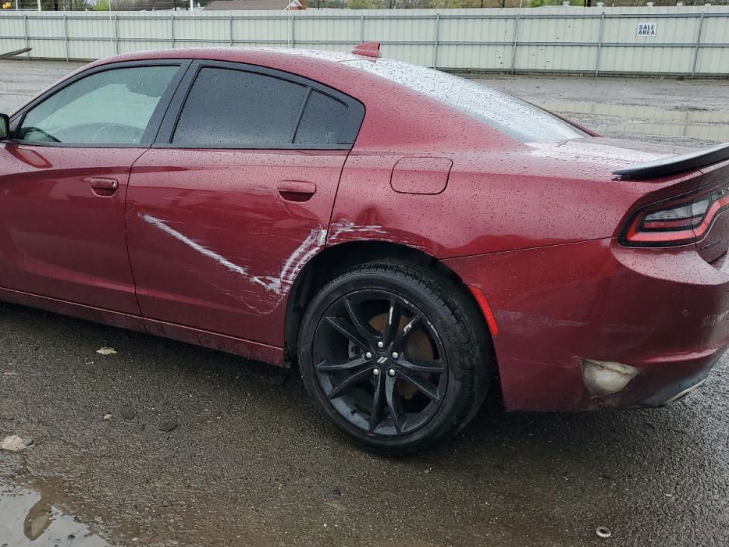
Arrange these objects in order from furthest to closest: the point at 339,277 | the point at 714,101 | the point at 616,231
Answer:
the point at 714,101
the point at 339,277
the point at 616,231

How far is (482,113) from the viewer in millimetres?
3251

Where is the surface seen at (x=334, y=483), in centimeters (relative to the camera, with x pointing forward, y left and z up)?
(289, 11, -78)

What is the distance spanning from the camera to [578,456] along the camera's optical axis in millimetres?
3138

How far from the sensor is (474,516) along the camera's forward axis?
2714 millimetres

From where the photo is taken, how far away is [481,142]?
2941 millimetres

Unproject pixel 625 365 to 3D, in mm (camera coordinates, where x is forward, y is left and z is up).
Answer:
(2662, -876, -310)

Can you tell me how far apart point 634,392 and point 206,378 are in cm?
198

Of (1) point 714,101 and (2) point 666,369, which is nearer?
(2) point 666,369

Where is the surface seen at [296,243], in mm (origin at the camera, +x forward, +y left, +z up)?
(3065, 268, 120)

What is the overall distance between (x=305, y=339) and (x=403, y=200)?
722mm

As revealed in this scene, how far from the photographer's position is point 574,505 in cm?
280

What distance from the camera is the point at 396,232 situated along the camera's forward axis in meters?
2.85

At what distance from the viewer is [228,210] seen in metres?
3.20

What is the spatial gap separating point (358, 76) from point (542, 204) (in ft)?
3.40

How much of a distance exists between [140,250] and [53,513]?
4.12ft

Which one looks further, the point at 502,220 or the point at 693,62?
the point at 693,62

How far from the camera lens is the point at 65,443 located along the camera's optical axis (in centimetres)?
309

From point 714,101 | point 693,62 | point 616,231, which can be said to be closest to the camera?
point 616,231

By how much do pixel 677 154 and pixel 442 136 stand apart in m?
0.85

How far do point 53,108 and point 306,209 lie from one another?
1.74 m

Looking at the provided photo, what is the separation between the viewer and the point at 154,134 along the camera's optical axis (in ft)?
11.5
